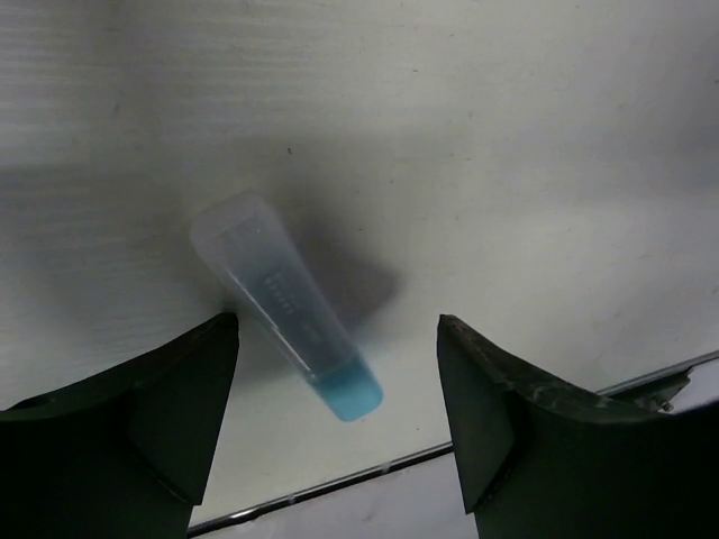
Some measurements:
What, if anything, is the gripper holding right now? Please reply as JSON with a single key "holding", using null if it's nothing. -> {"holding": null}
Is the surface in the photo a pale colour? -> Yes, it's pale
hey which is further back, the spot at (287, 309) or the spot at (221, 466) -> The spot at (221, 466).
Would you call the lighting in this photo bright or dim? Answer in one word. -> Dim
